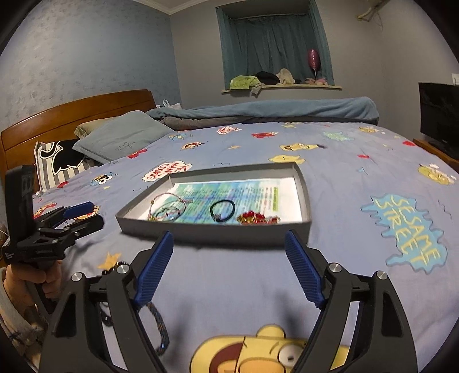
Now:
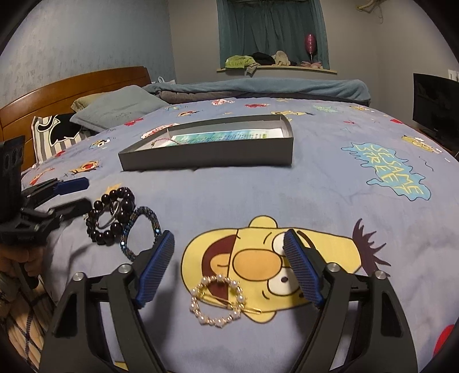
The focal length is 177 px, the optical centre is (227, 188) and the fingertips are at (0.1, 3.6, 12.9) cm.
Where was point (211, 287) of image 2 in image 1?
out of view
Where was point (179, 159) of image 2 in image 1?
[180, 236]
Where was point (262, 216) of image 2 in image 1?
[270, 325]
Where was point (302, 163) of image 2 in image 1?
[319, 243]
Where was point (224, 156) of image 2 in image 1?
[230, 239]
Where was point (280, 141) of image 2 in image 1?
[295, 227]
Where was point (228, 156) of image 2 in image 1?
[235, 239]
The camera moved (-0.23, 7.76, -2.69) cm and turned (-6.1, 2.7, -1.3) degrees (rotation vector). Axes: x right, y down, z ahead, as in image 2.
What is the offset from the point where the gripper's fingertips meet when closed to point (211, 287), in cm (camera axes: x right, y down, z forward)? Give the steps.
In image 1: out of view, so can't triangulate
Estimated depth ≈ 11.3 cm
Right of the camera ≈ -1.1 cm
Down from the camera ≈ 7.1 cm
Offset = (right, down, depth) - fingertips = (-1.1, 7.1, 11.3) - (0.1, 3.6, 12.9) = (-1.2, 3.5, -1.6) cm
Between the fingers? no
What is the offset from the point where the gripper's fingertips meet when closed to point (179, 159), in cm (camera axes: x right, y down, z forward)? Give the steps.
In image 1: (180, 236)
Lens distortion: small
Corrected for the turn = (180, 236) rotated by (6.1, -2.7, 1.3) degrees = (171, 216)
Disparity in y = 216 - 159 = 57 px
Pixels from centre = 216 - 188 = 28 px
Depth = (focal length * move down - pixels from centre * move ahead) / disparity = (177 * 7.76 - 28 * (-2.69)) / 57 = (1373.52 - (-75.32)) / 57 = 1448.84 / 57 = 25.4 cm
Right of the camera ≈ -7.1 cm
Down from the camera ≈ -4.2 cm
Offset = (right, down, depth) - fingertips = (-7.1, -4.2, 25.4) - (0.1, 3.6, 12.9) = (-7.2, -7.8, 12.5) cm
Between the fingers? no
